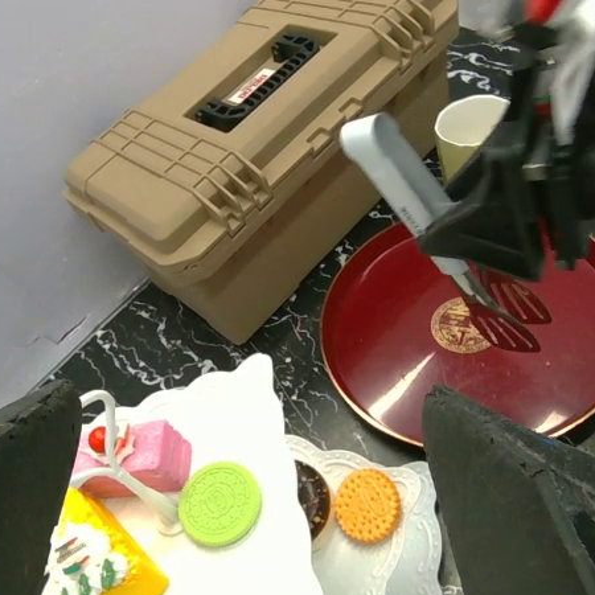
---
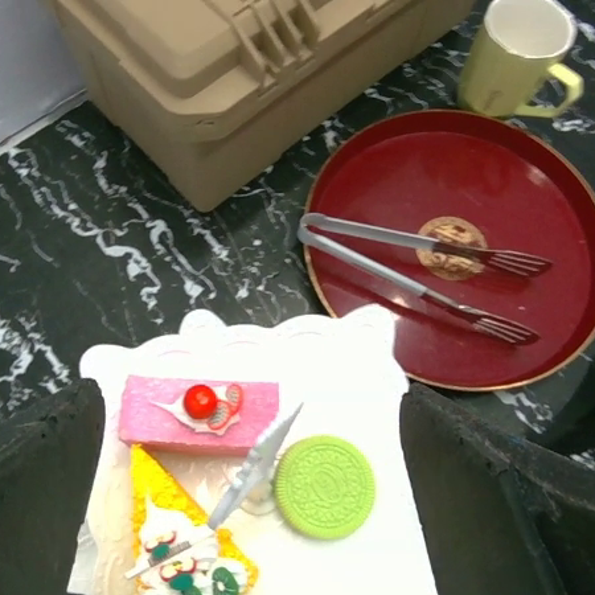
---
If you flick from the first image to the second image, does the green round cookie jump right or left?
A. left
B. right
B. right
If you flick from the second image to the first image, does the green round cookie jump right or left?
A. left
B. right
A. left
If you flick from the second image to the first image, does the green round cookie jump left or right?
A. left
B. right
A. left
